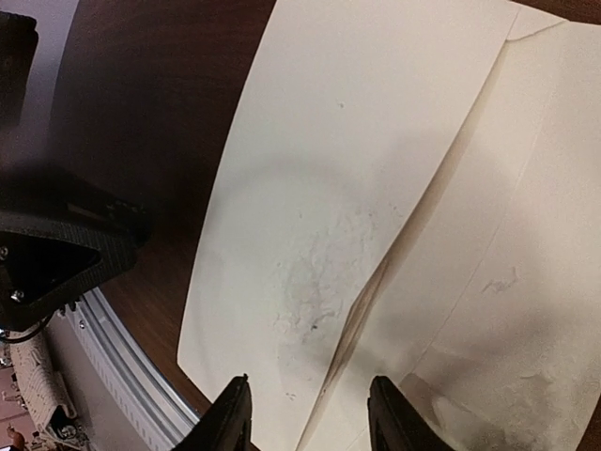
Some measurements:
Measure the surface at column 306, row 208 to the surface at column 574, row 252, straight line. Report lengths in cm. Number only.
8.9
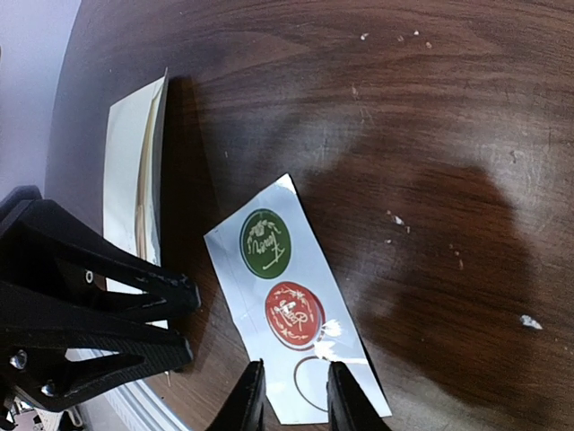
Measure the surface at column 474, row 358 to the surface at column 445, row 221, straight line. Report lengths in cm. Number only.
5.2
